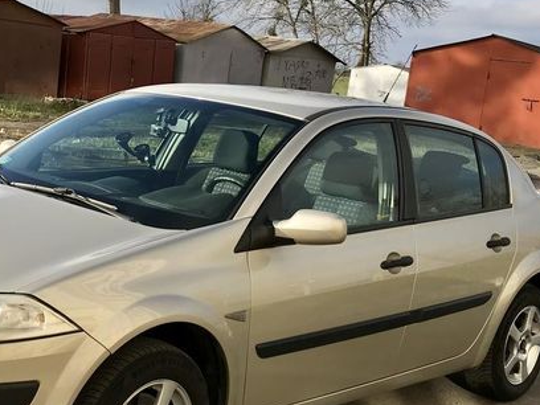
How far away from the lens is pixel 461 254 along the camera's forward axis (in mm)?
4712

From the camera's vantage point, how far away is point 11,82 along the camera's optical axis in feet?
93.2

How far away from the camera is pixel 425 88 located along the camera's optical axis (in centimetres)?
3697

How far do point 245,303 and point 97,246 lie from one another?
613mm

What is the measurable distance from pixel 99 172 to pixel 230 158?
590mm

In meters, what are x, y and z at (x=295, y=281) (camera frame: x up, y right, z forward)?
(-0.31, 0.10, 3.74)

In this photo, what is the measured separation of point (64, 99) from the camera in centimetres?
2765

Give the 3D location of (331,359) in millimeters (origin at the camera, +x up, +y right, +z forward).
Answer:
(-660, 255, 4021)

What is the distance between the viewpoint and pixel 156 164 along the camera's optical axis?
4144 mm

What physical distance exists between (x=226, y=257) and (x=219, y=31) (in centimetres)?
3171

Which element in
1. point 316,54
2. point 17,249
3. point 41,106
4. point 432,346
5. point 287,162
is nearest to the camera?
point 17,249

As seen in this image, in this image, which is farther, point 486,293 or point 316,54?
point 316,54

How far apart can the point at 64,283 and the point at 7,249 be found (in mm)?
304

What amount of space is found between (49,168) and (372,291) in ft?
5.01

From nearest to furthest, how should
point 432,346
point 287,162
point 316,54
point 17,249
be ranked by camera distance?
point 17,249 < point 287,162 < point 432,346 < point 316,54

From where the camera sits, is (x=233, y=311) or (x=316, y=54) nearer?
(x=233, y=311)

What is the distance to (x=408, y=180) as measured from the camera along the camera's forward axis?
455cm

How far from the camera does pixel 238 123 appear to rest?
4243 mm

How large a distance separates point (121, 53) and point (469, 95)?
12921mm

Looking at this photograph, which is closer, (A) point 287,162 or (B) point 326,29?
(A) point 287,162

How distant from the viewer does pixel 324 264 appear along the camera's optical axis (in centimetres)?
388

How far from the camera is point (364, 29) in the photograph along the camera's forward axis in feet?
157

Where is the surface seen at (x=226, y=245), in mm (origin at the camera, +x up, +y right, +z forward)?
(-160, -162, 3531)
